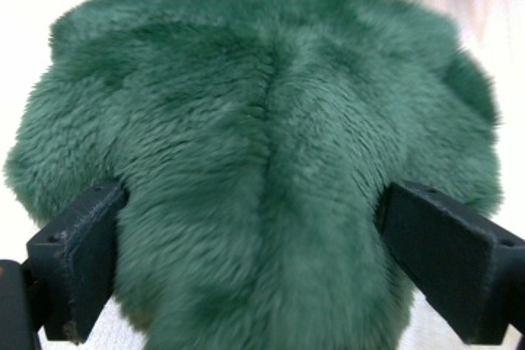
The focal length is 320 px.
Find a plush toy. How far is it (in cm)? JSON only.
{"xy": [264, 131], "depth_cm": 8.5}
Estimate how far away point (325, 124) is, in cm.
8.8
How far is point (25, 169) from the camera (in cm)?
9.5
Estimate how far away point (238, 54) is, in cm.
9.5
